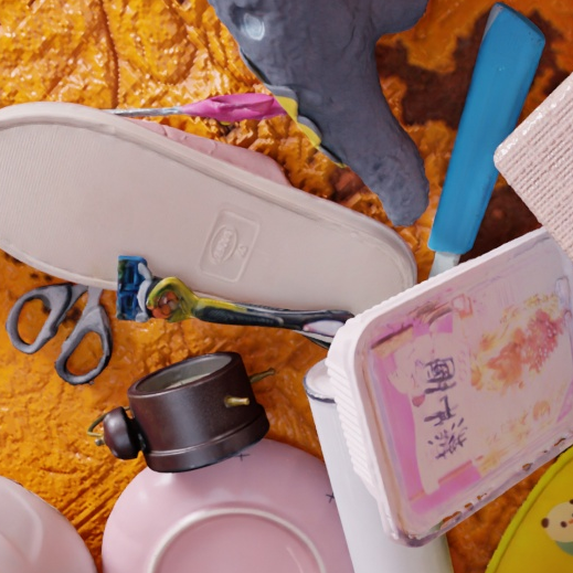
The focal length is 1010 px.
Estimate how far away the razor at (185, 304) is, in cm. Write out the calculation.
Opposite edges: (117, 286), (352, 315)
True size parallel to the image plane ≈ 13.9 cm
Apparent size = sqrt((352 - 117)^2 + (315 - 286)^2) = 237 px
Depth = focal length * true size / apparent size = 1010 * 13.9 / 237 = 59.2 cm
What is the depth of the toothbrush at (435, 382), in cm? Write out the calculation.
Opposite edges: (329, 393), (572, 393)
True size parallel to the image plane ≈ 15.8 cm
Apparent size = 572 - 329 = 243 px
Depth = focal length * true size / apparent size = 1010 * 15.8 / 243 = 65.7 cm
